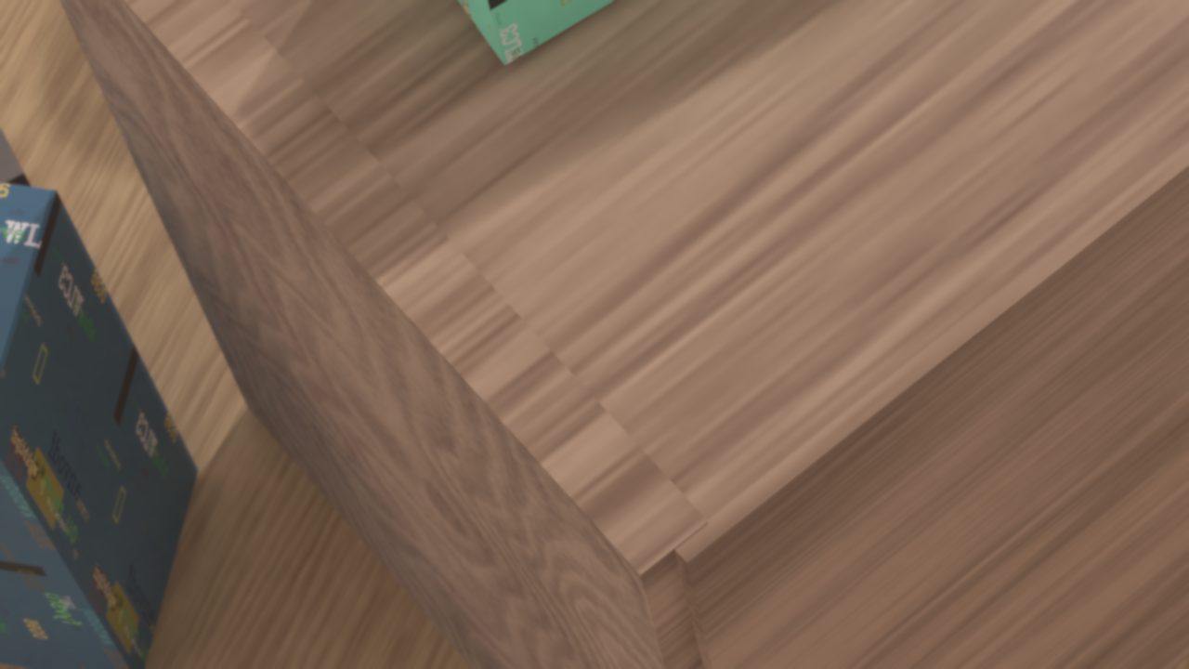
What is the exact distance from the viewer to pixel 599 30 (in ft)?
2.40

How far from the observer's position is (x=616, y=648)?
753 mm

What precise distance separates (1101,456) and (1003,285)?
0.10 m

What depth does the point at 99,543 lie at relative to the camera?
918 mm

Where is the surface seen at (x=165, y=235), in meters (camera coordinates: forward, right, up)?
(1.024, -0.115, 0.027)

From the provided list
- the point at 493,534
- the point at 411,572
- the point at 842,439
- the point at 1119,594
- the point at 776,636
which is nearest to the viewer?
the point at 842,439

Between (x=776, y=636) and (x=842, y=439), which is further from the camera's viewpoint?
(x=776, y=636)

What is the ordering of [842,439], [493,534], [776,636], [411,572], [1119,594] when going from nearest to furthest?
[842,439] → [776,636] → [493,534] → [1119,594] → [411,572]

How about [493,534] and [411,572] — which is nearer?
[493,534]

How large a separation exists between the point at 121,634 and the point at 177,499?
4.6 cm

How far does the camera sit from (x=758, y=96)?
28.36 inches

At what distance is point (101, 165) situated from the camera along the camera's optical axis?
103.6cm

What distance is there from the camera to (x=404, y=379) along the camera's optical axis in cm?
75.7

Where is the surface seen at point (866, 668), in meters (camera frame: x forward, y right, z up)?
(0.785, 0.056, -0.069)

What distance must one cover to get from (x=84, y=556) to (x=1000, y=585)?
23.2 cm

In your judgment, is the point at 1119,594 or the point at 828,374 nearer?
the point at 828,374

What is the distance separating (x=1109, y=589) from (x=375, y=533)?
19.2 cm

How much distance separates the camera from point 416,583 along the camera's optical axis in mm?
942

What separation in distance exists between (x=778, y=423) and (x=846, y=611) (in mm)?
76

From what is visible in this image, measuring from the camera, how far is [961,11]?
72.3 centimetres

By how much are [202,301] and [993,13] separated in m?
0.28

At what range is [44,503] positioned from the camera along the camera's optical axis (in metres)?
0.87

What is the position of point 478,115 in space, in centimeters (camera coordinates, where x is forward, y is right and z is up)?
(72.5, -2.2, 4.2)
